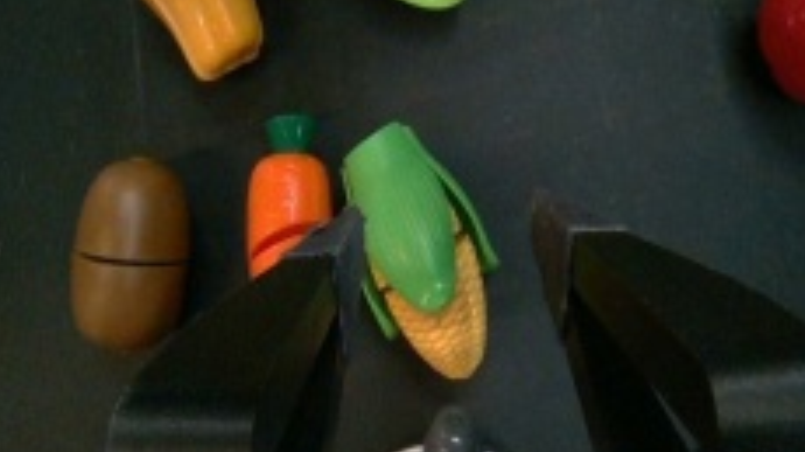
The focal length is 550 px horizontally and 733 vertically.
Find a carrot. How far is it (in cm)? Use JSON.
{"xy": [288, 197], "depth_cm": 20.5}
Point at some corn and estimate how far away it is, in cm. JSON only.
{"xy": [421, 254], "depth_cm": 19.9}
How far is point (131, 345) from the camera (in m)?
0.199
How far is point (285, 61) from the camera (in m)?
0.249
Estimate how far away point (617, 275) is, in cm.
10.3
